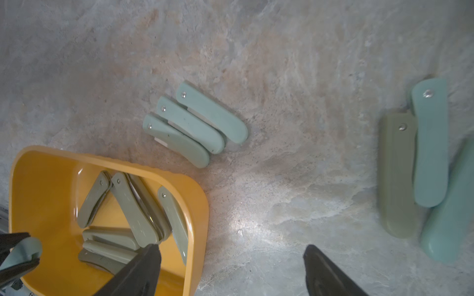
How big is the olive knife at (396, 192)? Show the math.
Physical size ~ 10.0 cm
Edges: (395, 236), (398, 112)
Size in pixels = sqrt((398 - 395)**2 + (236 - 112)**2) = 124 px
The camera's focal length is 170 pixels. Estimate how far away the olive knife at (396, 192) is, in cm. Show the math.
Depth = focal length * physical size / size in pixels = 170 * 10.0 / 124 = 13.7 cm
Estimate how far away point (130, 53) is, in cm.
22.7
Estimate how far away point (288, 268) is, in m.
0.18
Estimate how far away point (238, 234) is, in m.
0.19
